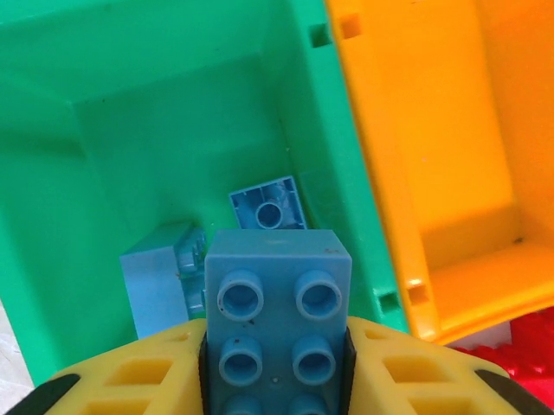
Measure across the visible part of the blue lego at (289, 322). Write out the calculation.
True size: about 3.1 cm
Opposite edges: (207, 322), (346, 322)
Size in pixels = 346 - 207 = 139 px
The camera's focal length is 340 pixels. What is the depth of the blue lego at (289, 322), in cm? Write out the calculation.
Distance = focal length * true size / size in pixels = 340 * 3.1 / 139 = 7.6 cm
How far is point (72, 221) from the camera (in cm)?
13.6
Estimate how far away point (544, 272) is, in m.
0.166
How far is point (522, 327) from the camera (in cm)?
19.9
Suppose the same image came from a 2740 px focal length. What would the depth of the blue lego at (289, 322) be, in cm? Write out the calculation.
Distance = focal length * true size / size in pixels = 2740 * 3.1 / 139 = 61.1 cm
